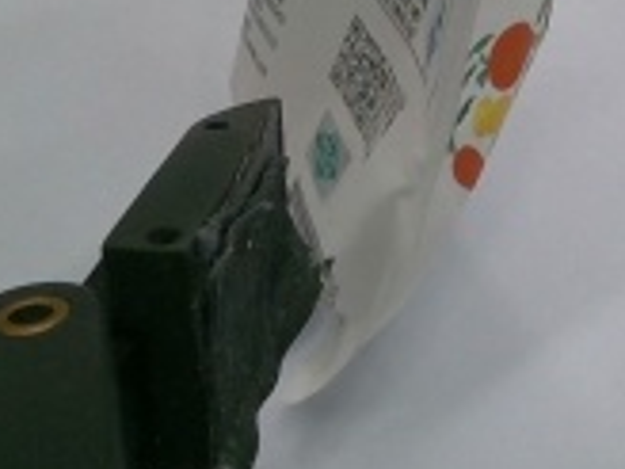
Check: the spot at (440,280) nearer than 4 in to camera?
nope
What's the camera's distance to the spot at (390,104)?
132 mm
